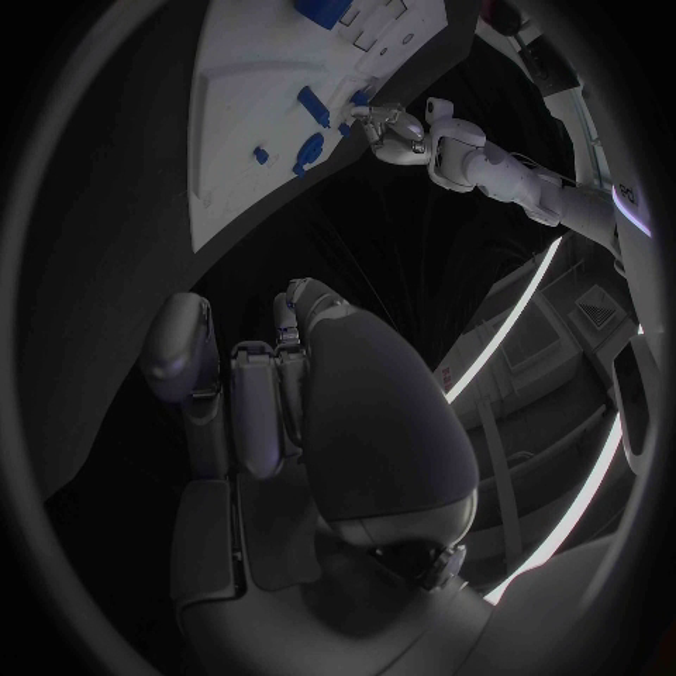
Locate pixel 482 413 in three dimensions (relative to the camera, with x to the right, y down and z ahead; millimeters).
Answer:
(1612, 659, 1618)

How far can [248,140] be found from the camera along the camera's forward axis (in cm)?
13.9

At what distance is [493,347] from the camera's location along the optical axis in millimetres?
1306

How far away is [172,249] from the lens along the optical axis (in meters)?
0.186

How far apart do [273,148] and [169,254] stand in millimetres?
174

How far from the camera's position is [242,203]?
0.839 feet

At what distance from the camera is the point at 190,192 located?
0.143 m

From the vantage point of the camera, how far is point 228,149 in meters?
0.129

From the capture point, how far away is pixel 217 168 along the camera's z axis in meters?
0.135

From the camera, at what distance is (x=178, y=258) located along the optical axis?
211 millimetres

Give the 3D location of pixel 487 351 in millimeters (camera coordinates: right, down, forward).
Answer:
(1350, 101, 1331)

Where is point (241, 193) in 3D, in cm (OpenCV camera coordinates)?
(-13.1, -16.6, 22.8)

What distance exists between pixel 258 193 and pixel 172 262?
164mm

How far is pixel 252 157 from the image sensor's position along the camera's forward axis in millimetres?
170
